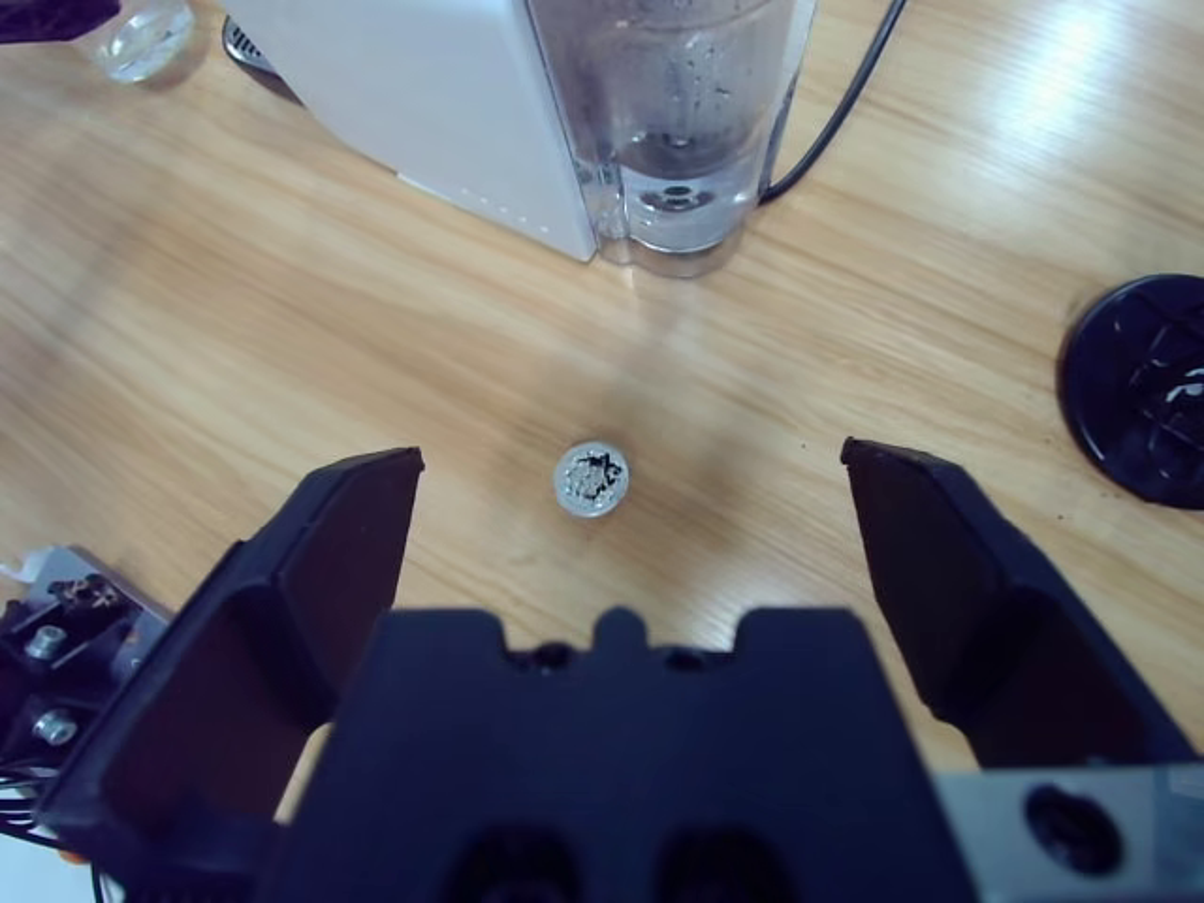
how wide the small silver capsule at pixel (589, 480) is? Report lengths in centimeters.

3.5 cm

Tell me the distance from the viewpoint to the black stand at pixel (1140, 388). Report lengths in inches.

9.7 in

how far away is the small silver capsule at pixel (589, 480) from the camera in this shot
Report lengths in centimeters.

25.6 cm

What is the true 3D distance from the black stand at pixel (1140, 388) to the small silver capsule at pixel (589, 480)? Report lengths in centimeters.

25.2 cm

